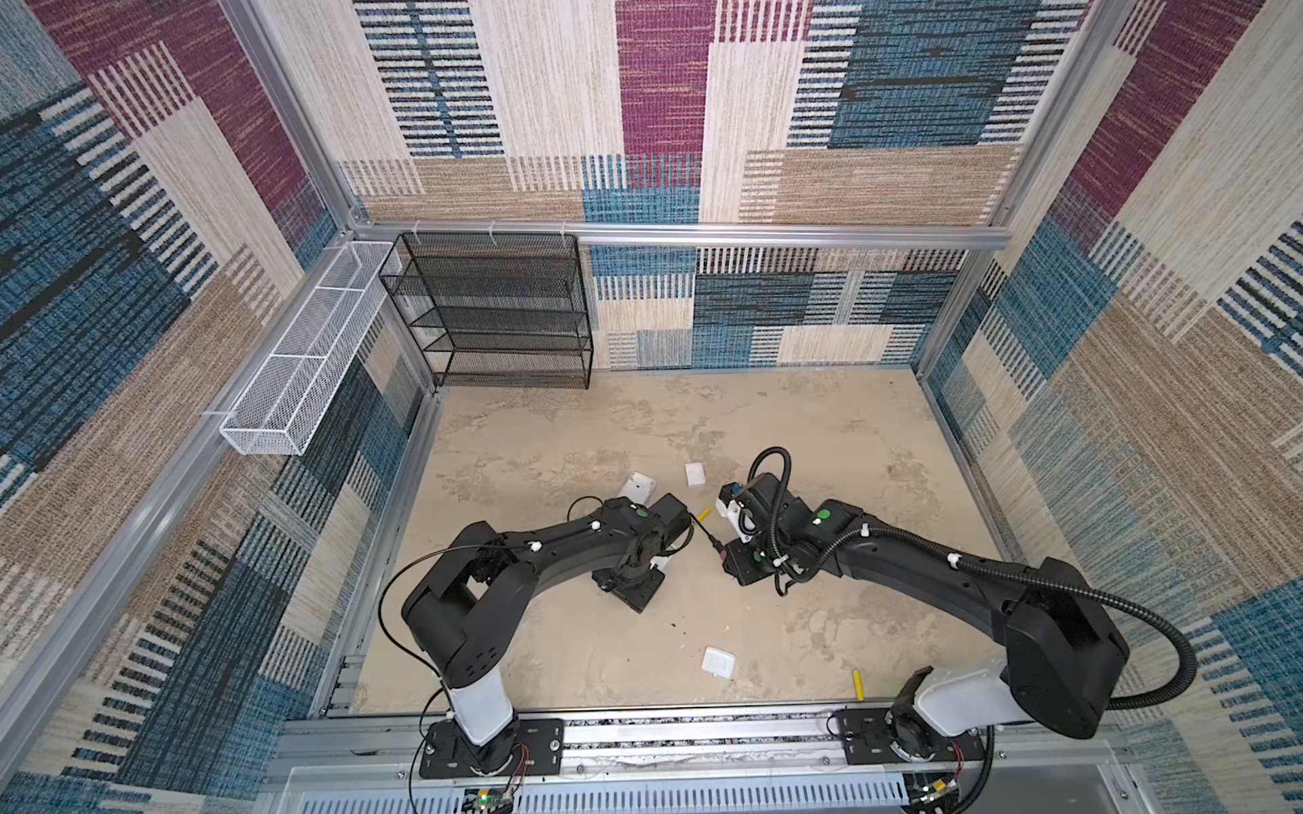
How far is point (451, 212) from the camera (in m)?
0.950
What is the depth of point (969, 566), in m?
0.495
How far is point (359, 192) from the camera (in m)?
0.914
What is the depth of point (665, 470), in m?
1.052
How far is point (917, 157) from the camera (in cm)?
89.0
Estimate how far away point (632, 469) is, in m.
1.055
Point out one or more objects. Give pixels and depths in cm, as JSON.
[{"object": "black mesh shelf rack", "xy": [486, 311], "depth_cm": 112.5}]
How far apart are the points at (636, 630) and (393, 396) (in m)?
0.720
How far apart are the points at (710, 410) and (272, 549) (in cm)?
82.8
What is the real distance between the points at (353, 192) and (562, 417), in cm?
56.9
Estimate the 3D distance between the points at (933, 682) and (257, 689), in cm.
91.3
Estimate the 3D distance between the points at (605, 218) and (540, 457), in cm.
49.4
